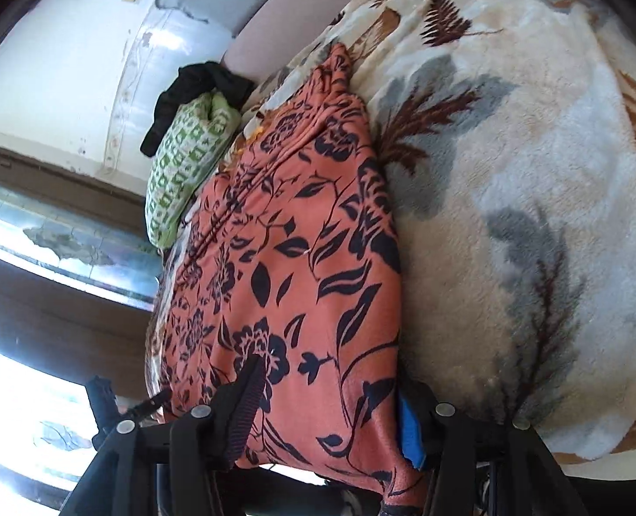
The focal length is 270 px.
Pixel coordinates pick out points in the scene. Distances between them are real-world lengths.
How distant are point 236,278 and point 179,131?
58.2 cm

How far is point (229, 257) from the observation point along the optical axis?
0.270 metres

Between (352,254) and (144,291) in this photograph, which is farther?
(144,291)

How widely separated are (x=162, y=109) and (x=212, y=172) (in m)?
0.326

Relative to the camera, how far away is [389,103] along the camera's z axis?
18.6 cm

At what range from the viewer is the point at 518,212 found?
0.087 meters

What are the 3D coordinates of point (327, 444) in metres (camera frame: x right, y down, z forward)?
(0.005, 0.100, 0.119)

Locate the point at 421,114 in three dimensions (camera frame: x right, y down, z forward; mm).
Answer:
(66, -95, 147)

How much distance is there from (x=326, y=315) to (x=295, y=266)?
0.056m

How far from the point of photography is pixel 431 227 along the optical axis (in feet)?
0.390

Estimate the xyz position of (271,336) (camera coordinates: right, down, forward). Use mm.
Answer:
(-32, 53, 175)

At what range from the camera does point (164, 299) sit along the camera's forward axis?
2.265 ft

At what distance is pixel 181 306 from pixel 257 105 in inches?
20.47

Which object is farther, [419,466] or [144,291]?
[144,291]

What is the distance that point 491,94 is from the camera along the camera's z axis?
0.113 meters

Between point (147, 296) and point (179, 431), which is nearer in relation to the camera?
point (179, 431)

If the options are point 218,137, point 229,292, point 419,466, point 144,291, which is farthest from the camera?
point 144,291

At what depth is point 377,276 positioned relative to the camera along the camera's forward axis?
0.395ft

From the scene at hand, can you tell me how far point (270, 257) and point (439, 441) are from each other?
6.71 inches

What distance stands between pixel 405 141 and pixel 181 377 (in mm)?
391

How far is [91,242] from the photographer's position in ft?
3.151

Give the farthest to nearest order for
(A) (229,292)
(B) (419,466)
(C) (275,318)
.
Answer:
(A) (229,292) > (C) (275,318) > (B) (419,466)

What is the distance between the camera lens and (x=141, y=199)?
1205 millimetres
